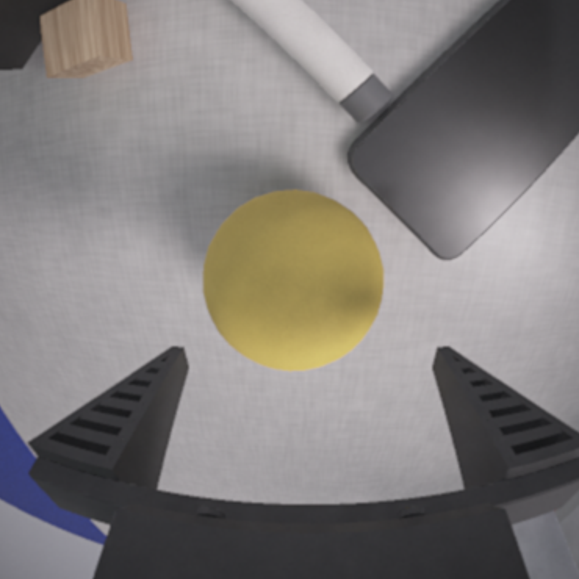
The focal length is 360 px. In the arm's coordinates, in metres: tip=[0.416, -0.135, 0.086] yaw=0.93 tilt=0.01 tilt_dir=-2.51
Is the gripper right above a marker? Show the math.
Marker: at (293, 27)
Spot straight below the gripper: (310, 352)
Offset right in the picture ≈ -0.008 m
Offset up in the picture ≈ 0.099 m
Picture right, in the arm's axes = (cos(yaw), sin(yaw)) = (cos(0.93), sin(0.93)) = (0.598, 0.802)
Picture up, in the arm's axes = (-sin(yaw), cos(yaw)) = (-0.802, 0.598)
Move = offset right × picture right + offset up × picture up = -0.008 × (0.598, 0.802) + 0.099 × (-0.802, 0.598) = (-0.084, 0.053) m
Goal = tip + move = (0.416, -0.135) + (-0.084, 0.053) = (0.332, -0.082) m
Length of the move = √((-0.084)² + 0.053²) = 0.099 m
Lined up (within 0.02 m)? 0.099 ≥ 0.02, so no
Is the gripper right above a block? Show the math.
Block: at (85, 36)
Spot straight below the gripper: (310, 352)
Offset right in the picture ≈ -0.086 m
Offset up in the picture ≈ 0.104 m
Picture right, in the arm's axes = (cos(yaw), sin(yaw)) = (cos(0.93), sin(0.93)) = (0.598, 0.802)
Picture up, in the arm's axes = (-sin(yaw), cos(yaw)) = (-0.802, 0.598)
Move = offset right × picture right + offset up × picture up = -0.086 × (0.598, 0.802) + 0.104 × (-0.802, 0.598) = (-0.135, -0.007) m
Goal = tip + move = (0.416, -0.135) + (-0.135, -0.007) = (0.281, -0.142) m
Length of the move = √((-0.135)² + (-0.007)²) = 0.135 m
Lined up (within 0.02 m)? 0.135 ≥ 0.02, so no
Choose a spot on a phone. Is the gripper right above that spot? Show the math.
Phone: at (490, 111)
Spot straight below the gripper: (310, 352)
Offset right in the picture ≈ 0.075 m
Offset up in the picture ≈ 0.072 m
Picture right, in the arm's axes = (cos(yaw), sin(yaw)) = (cos(0.93), sin(0.93)) = (0.598, 0.802)
Picture up, in the arm's axes = (-sin(yaw), cos(yaw)) = (-0.802, 0.598)
Move = offset right × picture right + offset up × picture up = 0.075 × (0.598, 0.802) + 0.072 × (-0.802, 0.598) = (-0.013, 0.103) m
Goal = tip + move = (0.416, -0.135) + (-0.013, 0.103) = (0.403, -0.032) m
Length of the move = √((-0.013)² + 0.103²) = 0.104 m
Lined up (within 0.02 m)? 0.104 ≥ 0.02, so no
